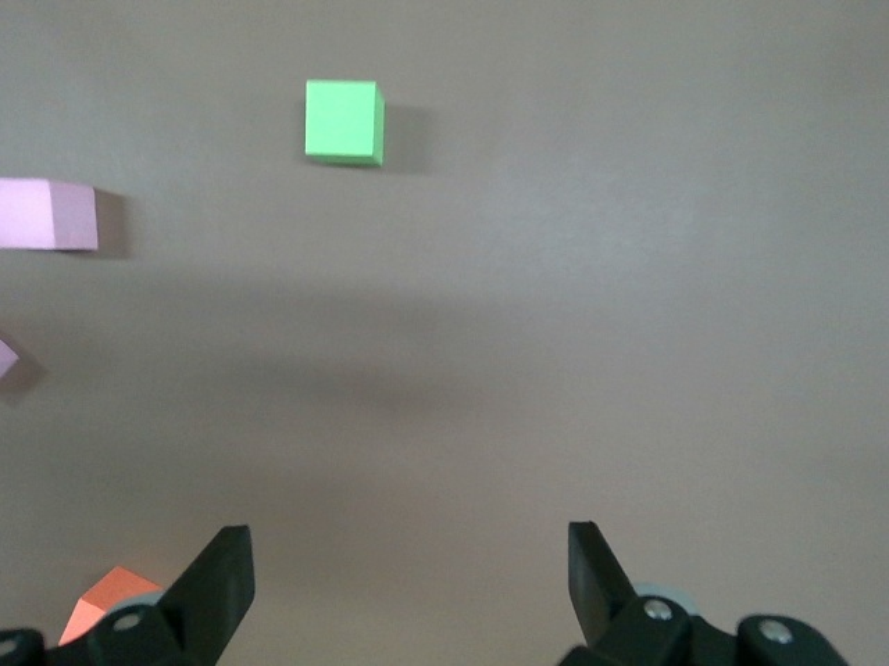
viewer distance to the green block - 45.5 centimetres.
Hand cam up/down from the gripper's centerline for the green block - Up.
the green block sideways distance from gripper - 7.5 centimetres to the left.
